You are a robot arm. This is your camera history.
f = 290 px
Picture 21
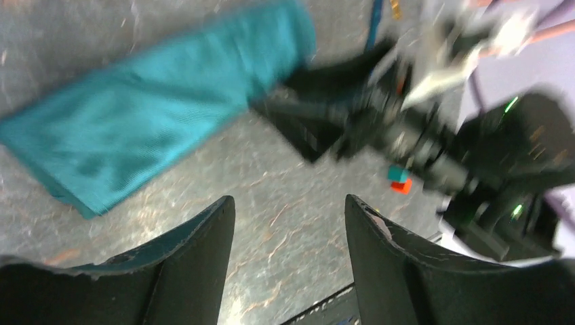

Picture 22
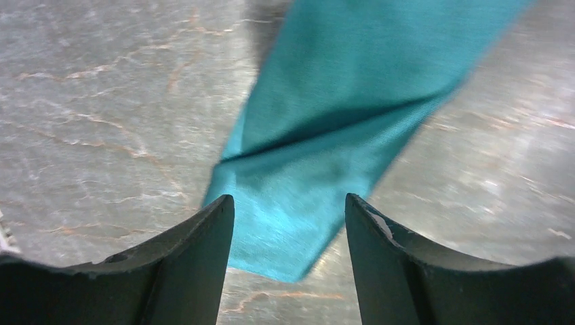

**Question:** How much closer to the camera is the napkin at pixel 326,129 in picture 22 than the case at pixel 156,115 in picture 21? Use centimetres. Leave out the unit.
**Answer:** 6.4

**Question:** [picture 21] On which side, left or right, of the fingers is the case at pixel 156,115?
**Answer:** left

